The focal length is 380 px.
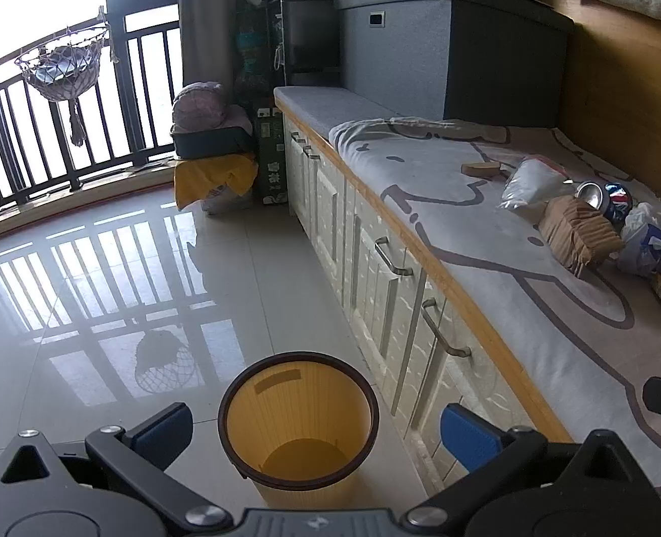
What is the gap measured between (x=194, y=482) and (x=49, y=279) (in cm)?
117.7

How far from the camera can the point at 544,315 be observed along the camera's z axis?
28.8 centimetres

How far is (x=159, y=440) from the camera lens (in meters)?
0.102

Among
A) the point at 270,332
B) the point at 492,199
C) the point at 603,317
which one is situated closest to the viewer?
the point at 603,317

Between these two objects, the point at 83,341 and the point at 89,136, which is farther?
the point at 89,136

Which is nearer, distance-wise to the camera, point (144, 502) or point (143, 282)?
point (144, 502)

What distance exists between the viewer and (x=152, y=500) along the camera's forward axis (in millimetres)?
57

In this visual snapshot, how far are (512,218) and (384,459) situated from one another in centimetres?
53.3

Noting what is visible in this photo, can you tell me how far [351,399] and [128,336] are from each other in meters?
0.773

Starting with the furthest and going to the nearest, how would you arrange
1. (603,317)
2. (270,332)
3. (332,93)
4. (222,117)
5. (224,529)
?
1. (222,117)
2. (332,93)
3. (270,332)
4. (603,317)
5. (224,529)

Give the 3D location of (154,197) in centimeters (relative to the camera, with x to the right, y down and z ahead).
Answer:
(-91.8, -40.0, 182.0)

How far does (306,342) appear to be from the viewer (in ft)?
3.287

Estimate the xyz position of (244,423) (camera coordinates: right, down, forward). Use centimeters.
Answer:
(-14.9, 26.6, 60.1)

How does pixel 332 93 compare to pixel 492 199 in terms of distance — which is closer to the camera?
pixel 492 199

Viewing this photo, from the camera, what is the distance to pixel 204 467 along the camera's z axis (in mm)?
688

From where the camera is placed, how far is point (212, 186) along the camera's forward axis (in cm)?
145.4

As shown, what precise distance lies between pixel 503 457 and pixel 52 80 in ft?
5.135

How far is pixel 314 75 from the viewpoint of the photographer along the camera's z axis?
4.278ft

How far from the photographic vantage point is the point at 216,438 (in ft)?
2.456

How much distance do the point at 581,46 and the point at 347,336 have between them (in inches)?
39.44

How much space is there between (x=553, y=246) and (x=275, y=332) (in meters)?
0.804

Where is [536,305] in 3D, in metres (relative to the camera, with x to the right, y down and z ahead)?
(0.183, 0.027, 0.299)

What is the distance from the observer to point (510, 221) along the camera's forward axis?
426 mm
